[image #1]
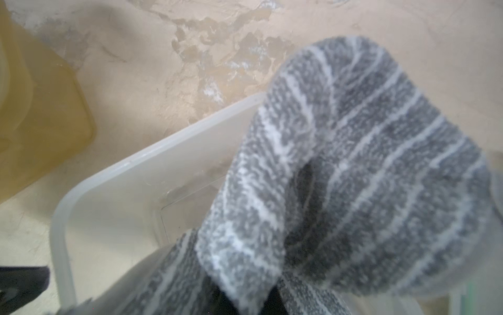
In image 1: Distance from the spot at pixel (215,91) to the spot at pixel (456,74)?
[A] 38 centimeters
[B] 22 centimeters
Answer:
B
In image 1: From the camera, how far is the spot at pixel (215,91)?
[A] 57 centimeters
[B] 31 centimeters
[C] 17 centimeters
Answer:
C
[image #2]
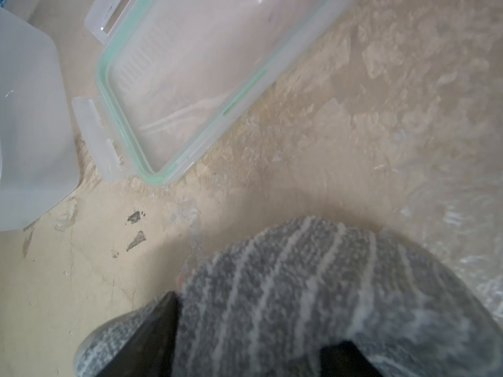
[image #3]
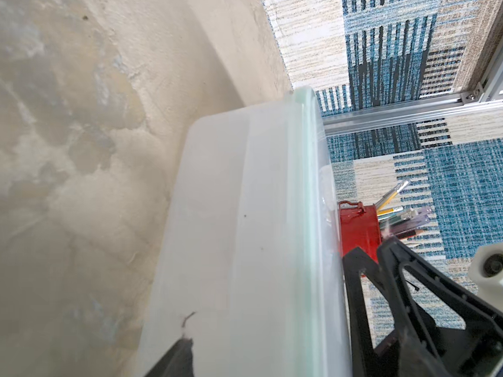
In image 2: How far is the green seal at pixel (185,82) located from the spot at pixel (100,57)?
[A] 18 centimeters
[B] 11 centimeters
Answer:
B
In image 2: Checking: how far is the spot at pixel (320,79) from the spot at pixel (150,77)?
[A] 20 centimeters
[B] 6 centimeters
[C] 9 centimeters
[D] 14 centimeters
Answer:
D
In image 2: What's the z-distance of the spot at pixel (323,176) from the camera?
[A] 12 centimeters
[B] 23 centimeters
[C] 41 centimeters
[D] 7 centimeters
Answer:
A
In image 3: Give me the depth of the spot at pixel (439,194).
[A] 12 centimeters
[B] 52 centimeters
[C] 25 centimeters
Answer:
B
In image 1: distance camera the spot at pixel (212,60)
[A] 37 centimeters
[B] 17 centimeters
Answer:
B
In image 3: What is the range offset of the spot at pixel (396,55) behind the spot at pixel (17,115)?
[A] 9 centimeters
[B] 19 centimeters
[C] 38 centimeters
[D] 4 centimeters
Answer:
C
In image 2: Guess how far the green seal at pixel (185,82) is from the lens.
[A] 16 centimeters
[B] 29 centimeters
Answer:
A
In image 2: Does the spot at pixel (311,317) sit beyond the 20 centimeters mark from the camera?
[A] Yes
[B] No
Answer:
B
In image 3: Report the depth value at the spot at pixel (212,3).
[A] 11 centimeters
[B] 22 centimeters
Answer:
B
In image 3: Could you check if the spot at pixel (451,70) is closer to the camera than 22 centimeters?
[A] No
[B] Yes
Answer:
A
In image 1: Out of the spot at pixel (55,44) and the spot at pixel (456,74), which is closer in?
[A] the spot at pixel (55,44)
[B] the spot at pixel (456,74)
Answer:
B
